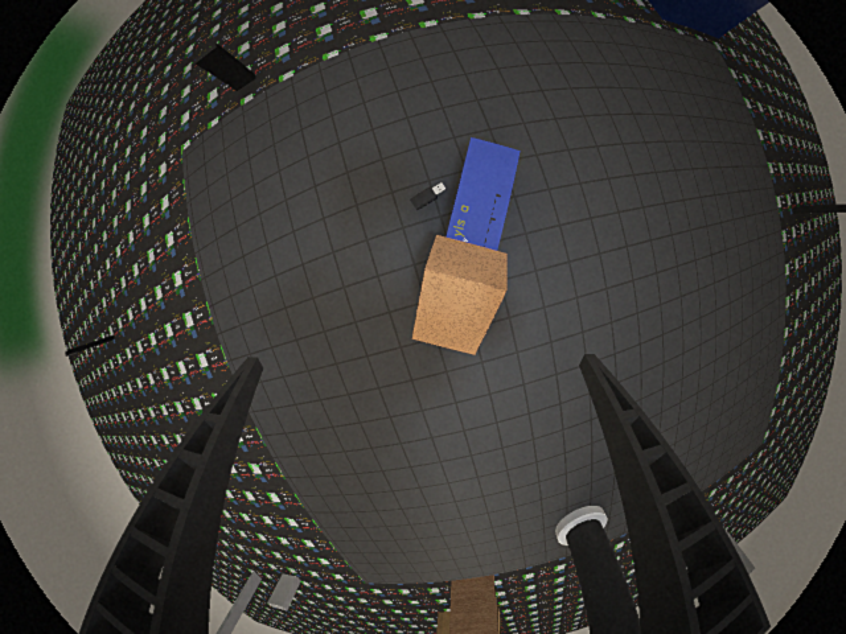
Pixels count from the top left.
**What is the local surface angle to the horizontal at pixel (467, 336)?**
~38 deg

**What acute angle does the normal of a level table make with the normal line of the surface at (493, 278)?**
~52 deg

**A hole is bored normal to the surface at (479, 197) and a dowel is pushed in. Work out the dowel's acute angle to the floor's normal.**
~0 deg

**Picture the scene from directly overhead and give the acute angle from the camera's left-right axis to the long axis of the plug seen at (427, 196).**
~32 deg

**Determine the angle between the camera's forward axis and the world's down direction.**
~12 deg

